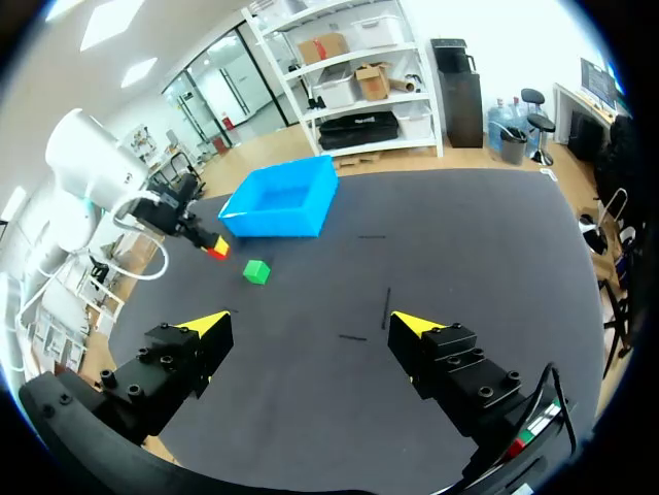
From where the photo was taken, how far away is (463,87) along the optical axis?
107.8 cm

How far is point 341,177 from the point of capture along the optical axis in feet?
1.60

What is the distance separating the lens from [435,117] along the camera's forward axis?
133.3cm

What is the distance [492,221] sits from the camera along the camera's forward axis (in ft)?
0.87

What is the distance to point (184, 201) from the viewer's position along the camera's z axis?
0.30m

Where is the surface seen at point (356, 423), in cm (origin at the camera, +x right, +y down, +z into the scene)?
(4.3, 20.4, 17.6)

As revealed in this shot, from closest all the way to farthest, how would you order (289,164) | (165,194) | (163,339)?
1. (163,339)
2. (165,194)
3. (289,164)

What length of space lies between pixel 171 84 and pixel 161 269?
4888 mm

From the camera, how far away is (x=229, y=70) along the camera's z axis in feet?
9.19

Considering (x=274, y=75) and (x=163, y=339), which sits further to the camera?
(x=274, y=75)

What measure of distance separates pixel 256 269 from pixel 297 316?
10.8cm

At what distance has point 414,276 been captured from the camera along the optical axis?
10.76 inches

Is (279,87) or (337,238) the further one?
(279,87)

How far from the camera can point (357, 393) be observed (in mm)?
202

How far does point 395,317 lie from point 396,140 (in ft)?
6.16

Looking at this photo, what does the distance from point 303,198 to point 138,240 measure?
11.273 feet

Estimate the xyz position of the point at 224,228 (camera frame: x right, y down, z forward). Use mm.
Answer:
(-247, -32, 544)

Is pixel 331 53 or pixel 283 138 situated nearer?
pixel 331 53

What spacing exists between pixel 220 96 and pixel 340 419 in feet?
15.22

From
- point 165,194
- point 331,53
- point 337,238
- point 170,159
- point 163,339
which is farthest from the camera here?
point 170,159

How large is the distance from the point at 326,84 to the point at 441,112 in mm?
1093

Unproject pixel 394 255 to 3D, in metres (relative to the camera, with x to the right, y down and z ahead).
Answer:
(0.114, 0.022, 0.308)

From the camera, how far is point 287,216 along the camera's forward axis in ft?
1.19
